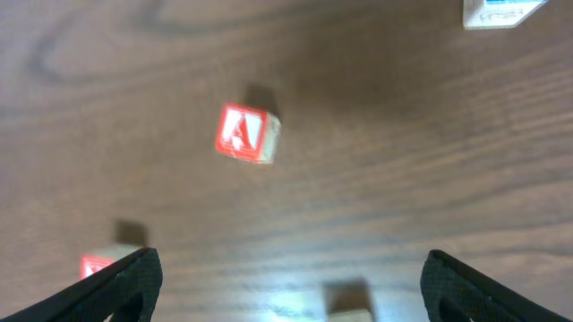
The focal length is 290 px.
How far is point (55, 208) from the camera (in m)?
0.245
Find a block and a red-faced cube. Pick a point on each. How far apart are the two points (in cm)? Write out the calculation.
Block: at (488, 13), depth: about 15.9 cm
Red-faced cube: at (249, 126), depth: about 17.7 cm
Difference in the image plane: about 14.8 cm
Depth difference = 17.7 - 15.9 = 1.8 cm
Total distance = sqrt(difference in the image plane^2 + depth difference^2) = sqrt(14.8^2 + 1.8^2) = 14.9 cm
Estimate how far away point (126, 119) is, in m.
0.230
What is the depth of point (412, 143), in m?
0.187
